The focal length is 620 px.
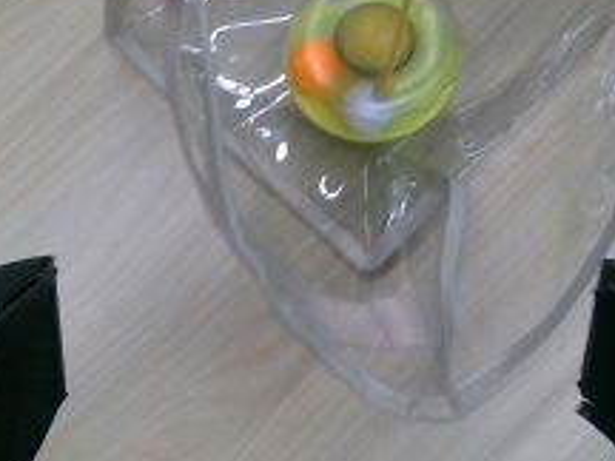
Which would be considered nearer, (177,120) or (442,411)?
(442,411)

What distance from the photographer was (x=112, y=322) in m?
0.322

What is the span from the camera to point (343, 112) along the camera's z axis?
0.308 metres

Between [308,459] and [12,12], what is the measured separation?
305 millimetres

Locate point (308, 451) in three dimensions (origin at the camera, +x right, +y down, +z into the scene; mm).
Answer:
(0, 113, 311)

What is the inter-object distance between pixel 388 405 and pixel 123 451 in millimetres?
162

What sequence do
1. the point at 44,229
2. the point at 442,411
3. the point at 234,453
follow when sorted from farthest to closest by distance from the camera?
the point at 44,229 → the point at 234,453 → the point at 442,411

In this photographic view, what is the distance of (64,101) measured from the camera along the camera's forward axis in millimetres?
348

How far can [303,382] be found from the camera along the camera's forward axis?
1.044 ft

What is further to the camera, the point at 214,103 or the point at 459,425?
the point at 214,103

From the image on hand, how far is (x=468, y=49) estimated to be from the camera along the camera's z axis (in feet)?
1.184

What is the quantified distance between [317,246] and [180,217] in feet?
0.249

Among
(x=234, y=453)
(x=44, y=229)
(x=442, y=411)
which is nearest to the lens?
(x=442, y=411)

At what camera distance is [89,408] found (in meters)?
0.313

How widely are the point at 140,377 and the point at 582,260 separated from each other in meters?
0.242

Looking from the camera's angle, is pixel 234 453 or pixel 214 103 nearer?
pixel 234 453

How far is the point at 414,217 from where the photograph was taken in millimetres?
336

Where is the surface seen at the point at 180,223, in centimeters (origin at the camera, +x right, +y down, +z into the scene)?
(-6.9, -0.4, 33.5)

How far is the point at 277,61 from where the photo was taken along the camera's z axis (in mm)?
355

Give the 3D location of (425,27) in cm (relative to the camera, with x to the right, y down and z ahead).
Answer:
(5.7, -10.0, 31.1)

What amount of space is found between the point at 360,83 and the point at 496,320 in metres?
0.141

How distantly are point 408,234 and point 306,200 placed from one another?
0.058 m

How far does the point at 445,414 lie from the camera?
21.2cm
